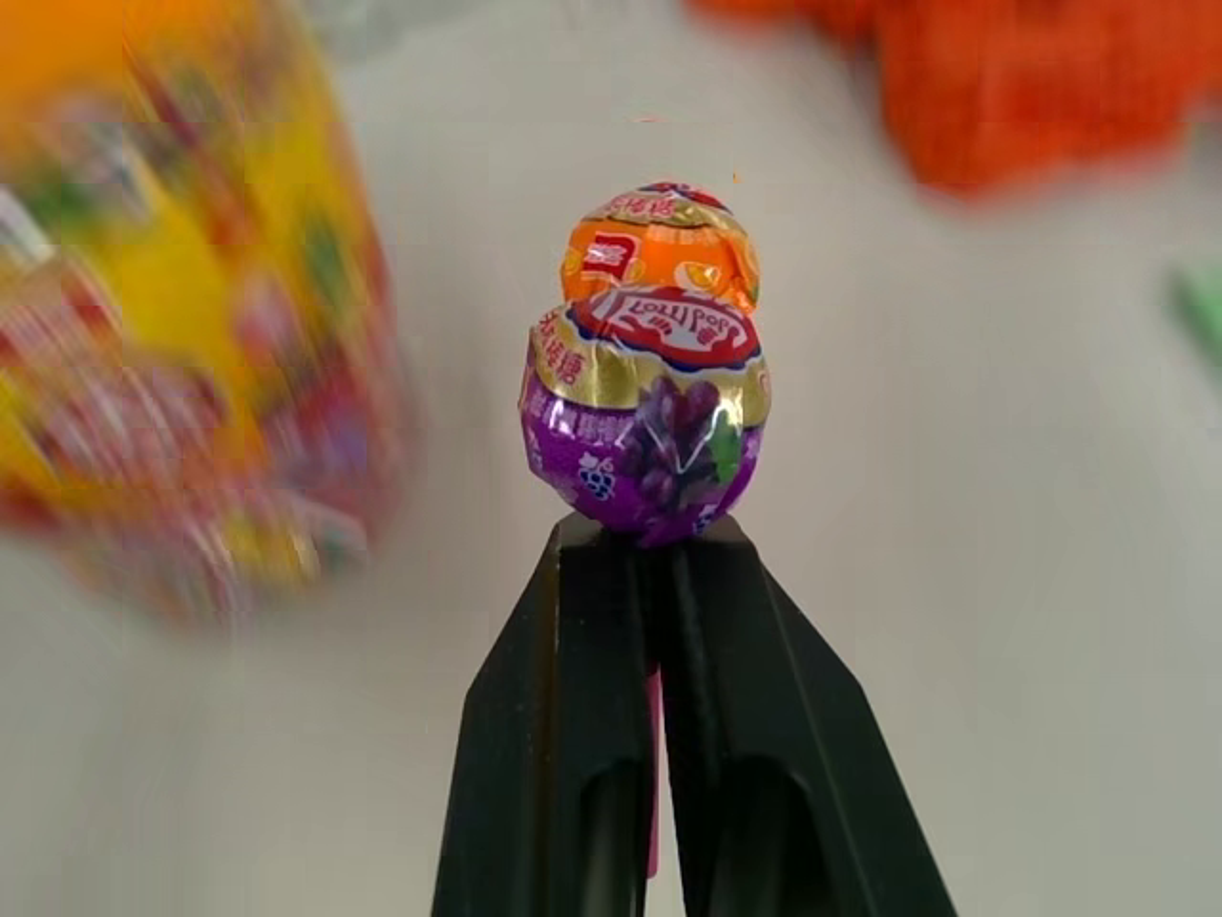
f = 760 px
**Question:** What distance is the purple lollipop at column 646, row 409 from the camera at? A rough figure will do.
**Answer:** 7 centimetres

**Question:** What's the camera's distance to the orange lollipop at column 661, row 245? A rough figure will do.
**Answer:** 11 centimetres

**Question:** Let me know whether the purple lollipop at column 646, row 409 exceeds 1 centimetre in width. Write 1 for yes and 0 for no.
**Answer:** 1

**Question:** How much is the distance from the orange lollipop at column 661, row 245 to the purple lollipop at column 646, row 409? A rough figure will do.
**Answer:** 4 centimetres

